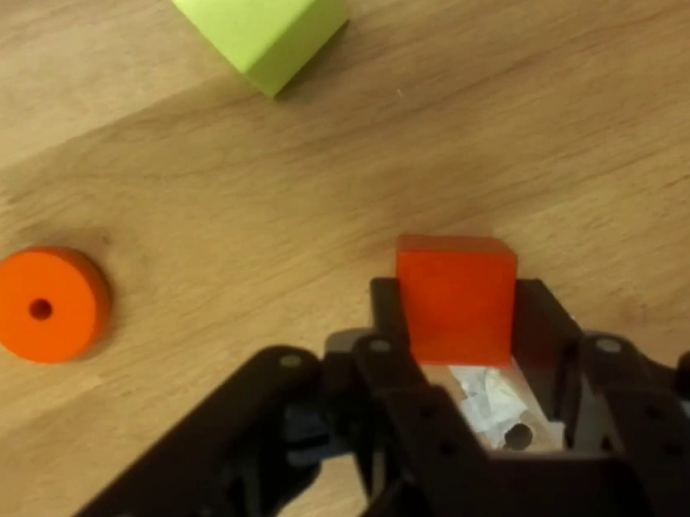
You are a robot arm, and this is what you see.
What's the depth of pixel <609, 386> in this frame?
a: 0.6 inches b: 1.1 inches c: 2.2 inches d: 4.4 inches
d
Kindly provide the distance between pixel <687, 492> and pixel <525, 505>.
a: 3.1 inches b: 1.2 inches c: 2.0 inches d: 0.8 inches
d
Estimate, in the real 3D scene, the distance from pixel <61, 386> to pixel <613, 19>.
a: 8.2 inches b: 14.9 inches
a
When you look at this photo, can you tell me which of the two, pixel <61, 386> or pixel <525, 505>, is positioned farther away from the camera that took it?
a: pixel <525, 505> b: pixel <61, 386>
b
